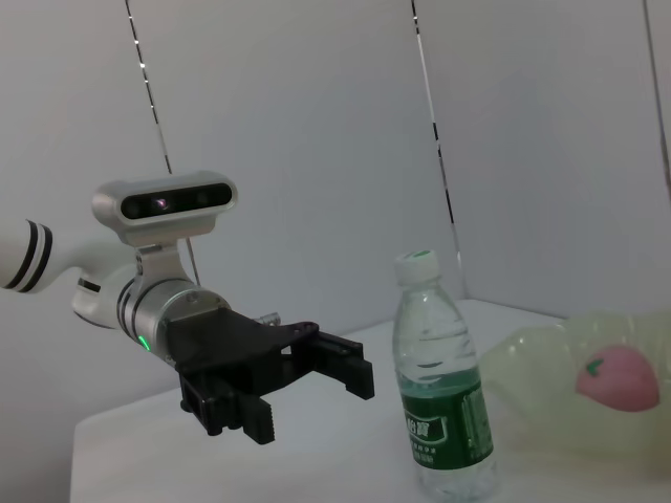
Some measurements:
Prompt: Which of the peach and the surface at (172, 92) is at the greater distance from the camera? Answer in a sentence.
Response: The surface at (172, 92) is the farther one.

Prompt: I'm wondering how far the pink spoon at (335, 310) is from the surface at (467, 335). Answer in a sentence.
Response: I can't spot any pink spoon.

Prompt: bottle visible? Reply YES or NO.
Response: YES

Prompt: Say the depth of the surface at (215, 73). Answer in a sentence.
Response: It's 83.5 centimeters away.

